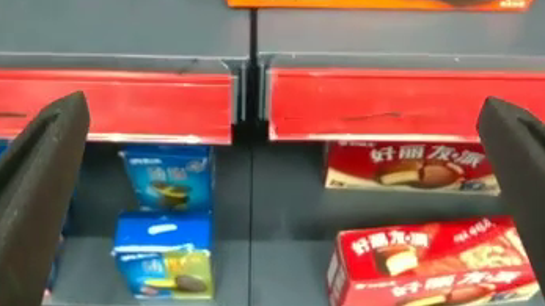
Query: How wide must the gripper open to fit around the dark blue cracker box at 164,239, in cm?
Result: 9.3 cm
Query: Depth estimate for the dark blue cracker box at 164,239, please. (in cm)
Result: 50.1 cm
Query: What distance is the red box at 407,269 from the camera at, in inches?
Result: 19.6 in
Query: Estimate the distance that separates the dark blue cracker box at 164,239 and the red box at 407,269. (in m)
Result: 0.240 m
